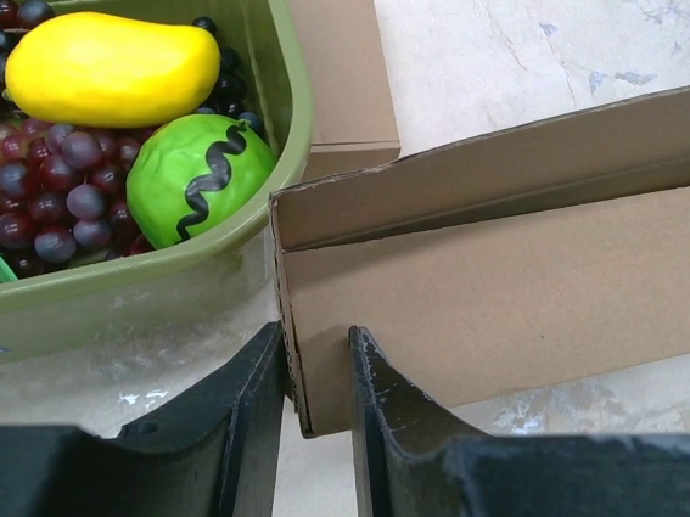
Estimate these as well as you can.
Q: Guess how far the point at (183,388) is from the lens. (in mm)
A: 313
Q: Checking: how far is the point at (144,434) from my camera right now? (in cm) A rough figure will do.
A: 7
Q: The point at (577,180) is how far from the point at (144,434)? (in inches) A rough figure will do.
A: 6
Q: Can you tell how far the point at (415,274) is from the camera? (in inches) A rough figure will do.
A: 7
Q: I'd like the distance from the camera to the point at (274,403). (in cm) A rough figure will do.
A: 12
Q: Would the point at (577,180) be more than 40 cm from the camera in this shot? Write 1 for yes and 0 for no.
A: 0
